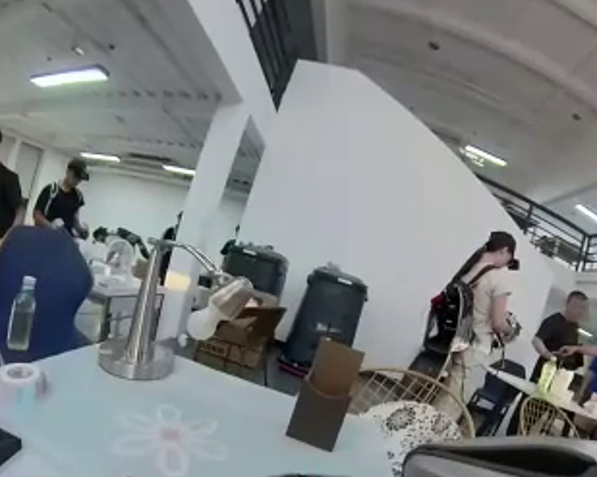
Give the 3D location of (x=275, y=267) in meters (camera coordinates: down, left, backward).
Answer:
(0.258, 0.211, -2.663)

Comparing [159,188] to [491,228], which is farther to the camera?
[159,188]

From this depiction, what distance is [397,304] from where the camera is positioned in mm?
3076

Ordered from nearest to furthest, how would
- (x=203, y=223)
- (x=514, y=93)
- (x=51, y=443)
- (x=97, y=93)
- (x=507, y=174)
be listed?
(x=51, y=443) → (x=203, y=223) → (x=97, y=93) → (x=514, y=93) → (x=507, y=174)

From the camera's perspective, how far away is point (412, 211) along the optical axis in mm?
3228

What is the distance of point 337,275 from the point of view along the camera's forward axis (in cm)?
249.2

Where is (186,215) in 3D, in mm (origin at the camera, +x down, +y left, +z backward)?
(-235, 987, -2578)

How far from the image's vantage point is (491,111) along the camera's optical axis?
5.542 m

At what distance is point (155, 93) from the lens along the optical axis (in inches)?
131.81

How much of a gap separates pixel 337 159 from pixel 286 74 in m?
1.565

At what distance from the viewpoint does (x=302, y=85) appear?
364.1 centimetres

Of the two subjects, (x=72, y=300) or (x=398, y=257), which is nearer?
(x=72, y=300)

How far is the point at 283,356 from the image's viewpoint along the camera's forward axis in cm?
252.3

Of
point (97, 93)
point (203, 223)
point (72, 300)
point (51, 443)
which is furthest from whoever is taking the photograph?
point (97, 93)

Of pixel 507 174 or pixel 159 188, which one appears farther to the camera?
pixel 507 174

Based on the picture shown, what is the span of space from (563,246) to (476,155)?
109.23 inches

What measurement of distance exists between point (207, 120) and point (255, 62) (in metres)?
1.304

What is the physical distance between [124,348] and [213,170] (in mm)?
2347

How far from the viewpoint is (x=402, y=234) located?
10.482 feet

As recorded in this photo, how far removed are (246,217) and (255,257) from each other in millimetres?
940

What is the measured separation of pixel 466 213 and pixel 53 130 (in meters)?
6.528

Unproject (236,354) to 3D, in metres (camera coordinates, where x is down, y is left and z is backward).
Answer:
(0.903, 0.501, -2.155)

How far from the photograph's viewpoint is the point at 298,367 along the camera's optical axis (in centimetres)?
239.0
